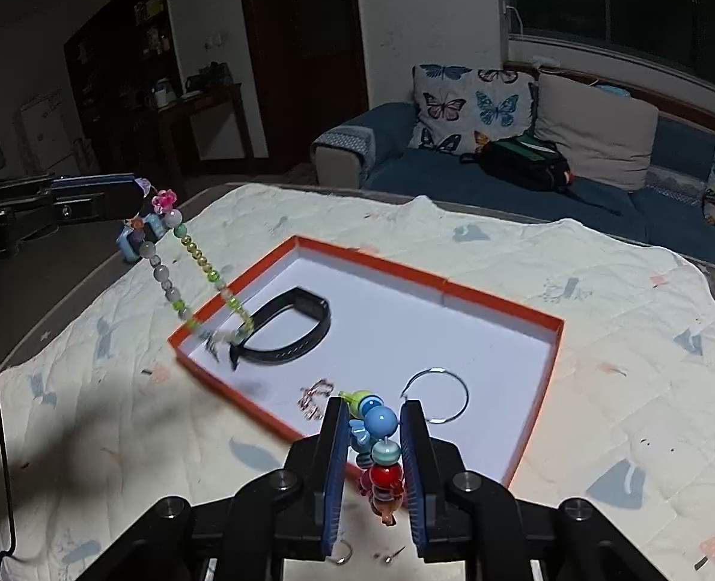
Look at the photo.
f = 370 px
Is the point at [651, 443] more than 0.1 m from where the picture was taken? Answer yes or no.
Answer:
Yes
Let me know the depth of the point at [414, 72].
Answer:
Roughly 1.66 m
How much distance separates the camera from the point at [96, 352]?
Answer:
Roughly 0.35 m
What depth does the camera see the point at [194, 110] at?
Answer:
Roughly 2.08 m
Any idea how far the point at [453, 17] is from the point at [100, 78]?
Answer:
Roughly 3.86 m
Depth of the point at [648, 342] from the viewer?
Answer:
Roughly 0.27 m
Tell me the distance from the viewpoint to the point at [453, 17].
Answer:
Roughly 1.54 m
